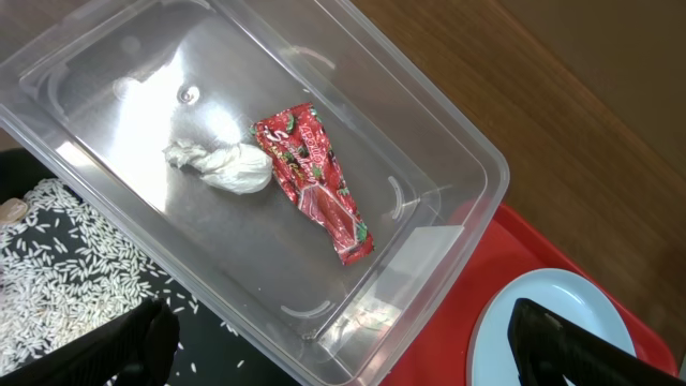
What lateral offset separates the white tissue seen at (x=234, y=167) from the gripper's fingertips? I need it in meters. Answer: It comes to 0.077m to the left.
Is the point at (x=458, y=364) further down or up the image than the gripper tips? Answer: The point at (x=458, y=364) is further down in the image.
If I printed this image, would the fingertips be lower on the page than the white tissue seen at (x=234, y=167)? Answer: Yes.
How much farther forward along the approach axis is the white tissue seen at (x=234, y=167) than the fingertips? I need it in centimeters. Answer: Roughly 15.7cm ahead of the tips.
